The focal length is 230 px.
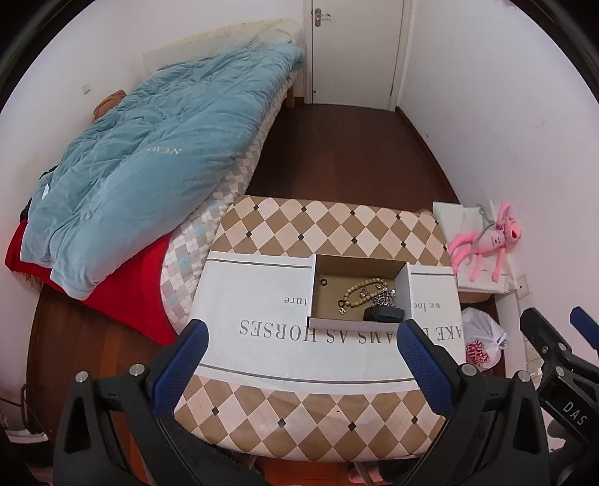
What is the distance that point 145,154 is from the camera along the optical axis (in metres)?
0.424

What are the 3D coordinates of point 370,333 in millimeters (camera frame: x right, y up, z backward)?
(129, -149, -398)

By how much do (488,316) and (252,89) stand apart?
1.295m

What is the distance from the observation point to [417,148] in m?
1.531

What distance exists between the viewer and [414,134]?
1.596 m

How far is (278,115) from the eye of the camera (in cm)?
179.5

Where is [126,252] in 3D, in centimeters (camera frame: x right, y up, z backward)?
(-36.3, 0.3, -37.7)

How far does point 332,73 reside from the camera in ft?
5.395

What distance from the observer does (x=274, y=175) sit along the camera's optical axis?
1.320 meters

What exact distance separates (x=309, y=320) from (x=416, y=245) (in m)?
0.323

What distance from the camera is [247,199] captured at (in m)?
0.582

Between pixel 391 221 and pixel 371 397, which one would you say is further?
pixel 391 221

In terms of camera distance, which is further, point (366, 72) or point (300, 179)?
point (366, 72)

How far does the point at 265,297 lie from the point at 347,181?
104.5 centimetres

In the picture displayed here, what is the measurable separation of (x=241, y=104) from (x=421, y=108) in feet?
5.111

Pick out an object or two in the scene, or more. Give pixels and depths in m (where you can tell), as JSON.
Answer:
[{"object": "small ring", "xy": [323, 281]}, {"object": "wooden bead bracelet", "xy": [361, 291]}, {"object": "blue quilt", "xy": [150, 157], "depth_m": 0.420}, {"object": "checkered table", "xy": [307, 411], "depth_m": 0.324}, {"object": "plastic bag", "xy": [481, 344], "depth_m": 0.598}, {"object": "silver chain", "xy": [386, 297]}]

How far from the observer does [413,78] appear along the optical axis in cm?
137.9

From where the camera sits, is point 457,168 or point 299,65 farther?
point 299,65
